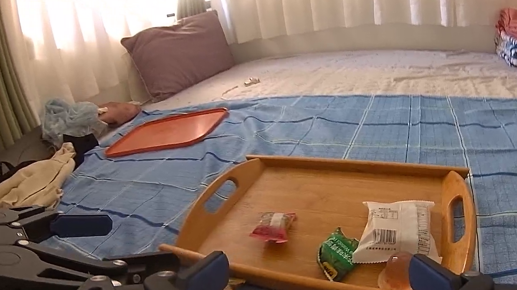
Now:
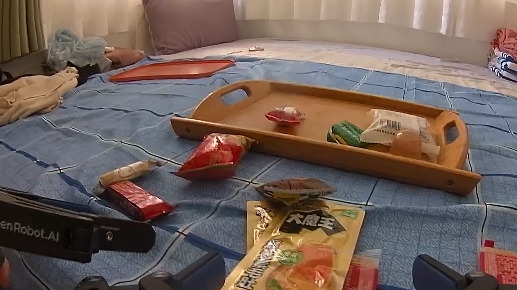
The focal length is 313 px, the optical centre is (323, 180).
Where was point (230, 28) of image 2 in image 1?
[224, 56]
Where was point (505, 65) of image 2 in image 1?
[514, 52]
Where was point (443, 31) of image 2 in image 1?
[444, 23]
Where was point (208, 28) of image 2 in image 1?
[201, 60]
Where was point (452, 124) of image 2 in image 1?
[459, 199]
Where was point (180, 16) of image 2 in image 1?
[169, 56]
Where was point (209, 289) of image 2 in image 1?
on the gripper
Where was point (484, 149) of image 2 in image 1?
[497, 224]
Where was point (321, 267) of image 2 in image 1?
out of view
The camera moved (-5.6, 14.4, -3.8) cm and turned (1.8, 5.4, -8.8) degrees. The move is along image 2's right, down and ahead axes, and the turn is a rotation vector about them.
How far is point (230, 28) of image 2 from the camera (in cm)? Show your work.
In image 1: (224, 56)
Lens distortion: too large to triangulate
Depth by eye ≈ 167.0 cm
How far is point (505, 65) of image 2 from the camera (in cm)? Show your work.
In image 1: (514, 52)
Lens distortion: too large to triangulate
Depth by eye ≈ 115.3 cm
